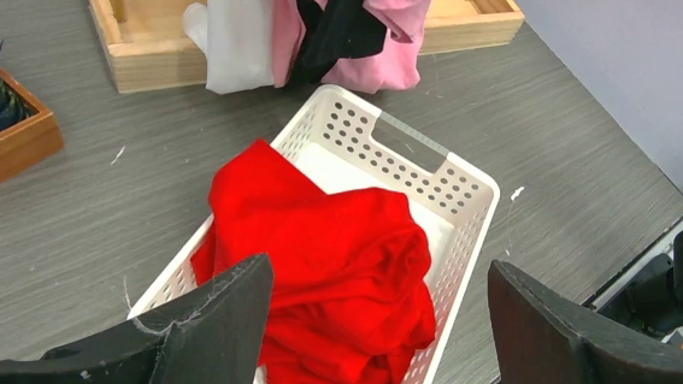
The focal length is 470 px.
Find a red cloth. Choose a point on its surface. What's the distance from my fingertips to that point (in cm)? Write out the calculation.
Where the fingertips would meet: pixel (378, 267), depth: about 14.9 cm
Red cloth: pixel (352, 311), depth: about 33.4 cm
Ahead = object depth - fingertip depth = 33.4 - 14.9 = 18.5 cm
Right of the fingertips: about -2.1 cm
Down from the fingertips: about 5.2 cm
Total distance = sqrt(ahead^2 + right^2 + down^2) = sqrt(18.5^2 + (-2.1)^2 + 5.2^2) = 19.3 cm
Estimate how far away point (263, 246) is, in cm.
31.9
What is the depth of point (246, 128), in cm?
51.0
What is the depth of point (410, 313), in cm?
37.3
